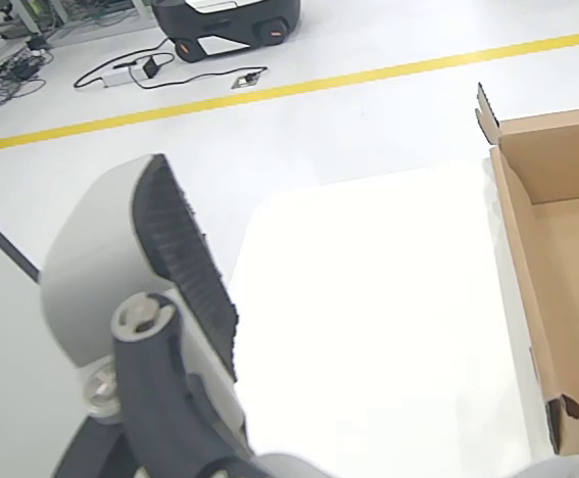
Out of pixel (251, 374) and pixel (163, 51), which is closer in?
pixel (251, 374)
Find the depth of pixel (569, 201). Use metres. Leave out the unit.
0.37
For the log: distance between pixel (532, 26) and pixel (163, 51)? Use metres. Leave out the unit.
2.03
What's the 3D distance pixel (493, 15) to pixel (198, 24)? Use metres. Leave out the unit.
1.48
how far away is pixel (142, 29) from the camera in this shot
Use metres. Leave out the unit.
3.27
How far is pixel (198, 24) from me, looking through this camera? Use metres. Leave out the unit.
2.53
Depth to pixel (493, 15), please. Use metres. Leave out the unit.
2.11
